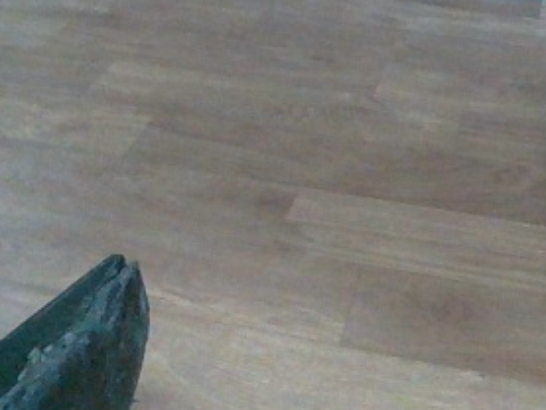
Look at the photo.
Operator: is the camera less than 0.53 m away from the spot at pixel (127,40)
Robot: No.
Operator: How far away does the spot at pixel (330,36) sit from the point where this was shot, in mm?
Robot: 1310 mm.
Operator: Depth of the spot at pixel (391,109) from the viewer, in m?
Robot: 1.126 m.
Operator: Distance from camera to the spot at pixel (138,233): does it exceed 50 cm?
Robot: Yes.
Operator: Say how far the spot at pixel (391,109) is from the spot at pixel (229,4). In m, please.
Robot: 0.440 m.
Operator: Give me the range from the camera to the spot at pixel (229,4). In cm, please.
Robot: 141.3 cm.
